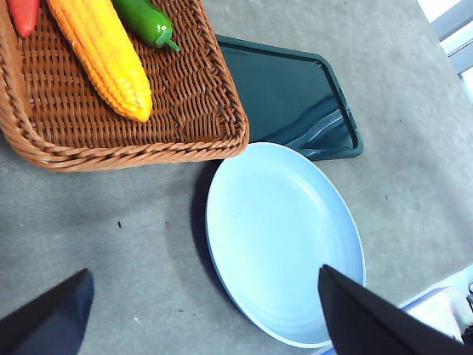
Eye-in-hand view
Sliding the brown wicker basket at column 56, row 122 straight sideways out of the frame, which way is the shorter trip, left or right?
Left.
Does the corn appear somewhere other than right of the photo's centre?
Yes.
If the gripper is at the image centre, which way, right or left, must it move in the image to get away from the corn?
Right.
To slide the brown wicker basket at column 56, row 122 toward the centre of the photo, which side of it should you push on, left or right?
Left.
